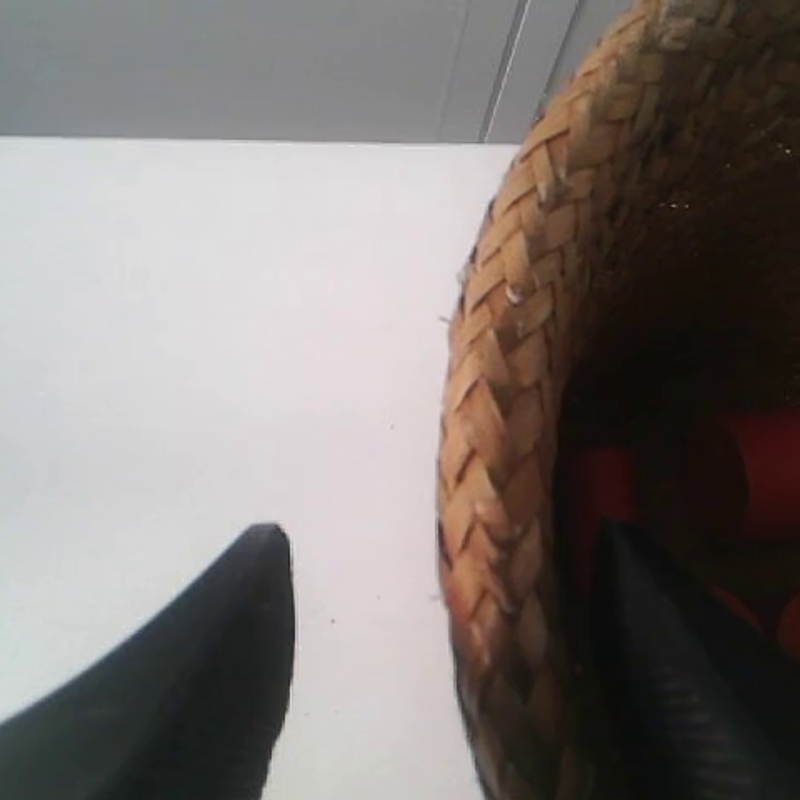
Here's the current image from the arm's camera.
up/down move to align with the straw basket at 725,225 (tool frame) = up by 2.9 centimetres
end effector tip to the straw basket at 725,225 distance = 14.3 centimetres
